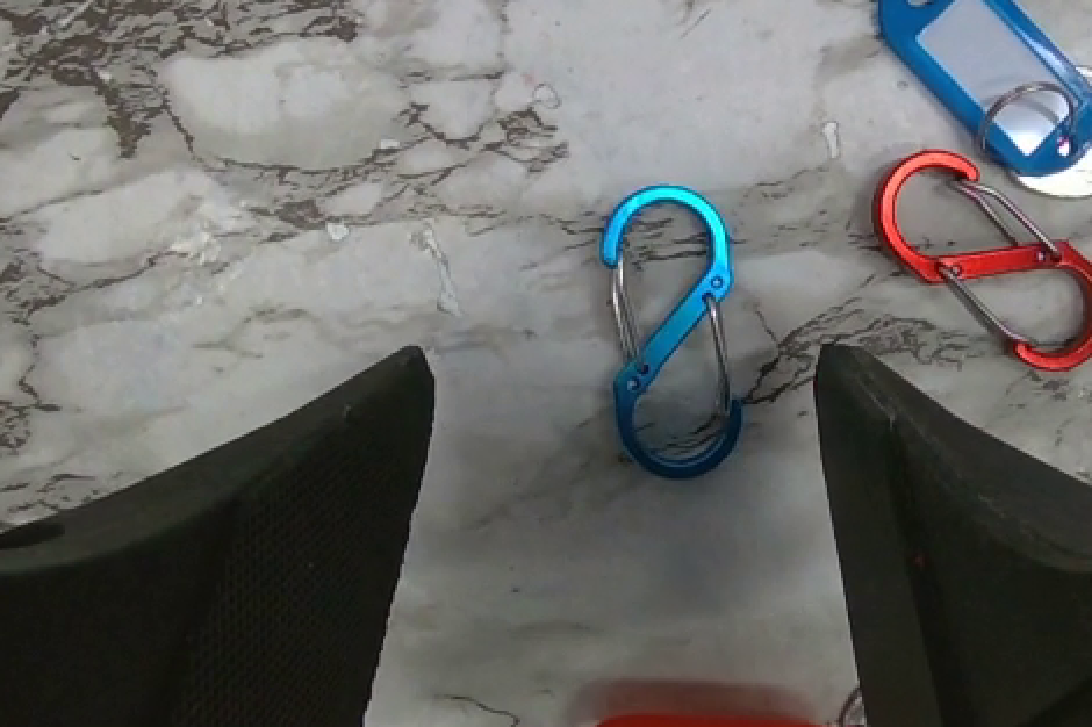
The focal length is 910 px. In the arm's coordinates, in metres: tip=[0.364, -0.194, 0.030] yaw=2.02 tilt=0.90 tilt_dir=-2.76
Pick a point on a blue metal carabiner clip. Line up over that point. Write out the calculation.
Blue metal carabiner clip: at (672, 335)
Spot straight below the gripper: (620, 359)
Gap right in the picture ≈ 0.009 m
Gap up in the picture ≈ 0.005 m
Picture right, in the arm's axes = (cos(yaw), sin(yaw)) = (cos(2.02), sin(2.02)) = (-0.434, 0.901)
Picture up, in the arm's axes = (-sin(yaw), cos(yaw)) = (-0.901, -0.434)
Move = gap right × picture right + gap up × picture up = 0.009 × (-0.434, 0.901) + 0.005 × (-0.901, -0.434) = (-0.008, 0.006) m
Goal = tip + move = (0.364, -0.194) + (-0.008, 0.006) = (0.356, -0.188) m
Length of the move = √((-0.008)² + 0.006²) = 0.010 m
Already lined up (within 0.02 m)? 0.010 < 0.02, so yes
